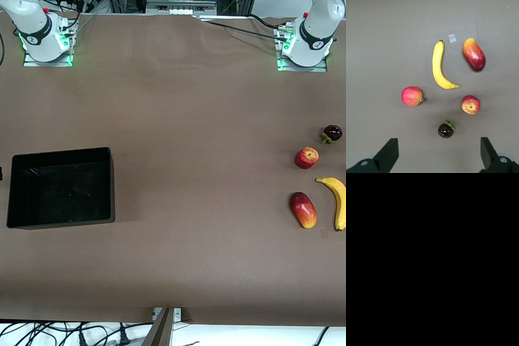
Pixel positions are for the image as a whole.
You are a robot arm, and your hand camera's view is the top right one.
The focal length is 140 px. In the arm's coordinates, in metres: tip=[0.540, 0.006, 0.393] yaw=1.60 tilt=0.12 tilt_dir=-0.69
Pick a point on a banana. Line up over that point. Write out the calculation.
Banana: pixel (439, 69)
Going straight down, the gripper lands at: (454, 86)
Gap right in the image ≈ -0.054 m
Gap up in the image ≈ 0.069 m
Image right, in the arm's axes = (cos(yaw), sin(yaw)) = (cos(1.60), sin(1.60)) = (-0.029, 1.000)
Image up, in the arm's axes = (-sin(yaw), cos(yaw)) = (-1.000, -0.029)
Move = gap right × image right + gap up × image up = -0.054 × (-0.029, 1.000) + 0.069 × (-1.000, -0.029) = (-0.067, -0.056) m
Goal = tip + move = (0.540, 0.006) + (-0.067, -0.056) = (0.473, -0.050) m
Length of the move = √((-0.067)² + (-0.056)²) = 0.087 m
Already lined up (within 0.02 m)? 0.087 ≥ 0.02, so no
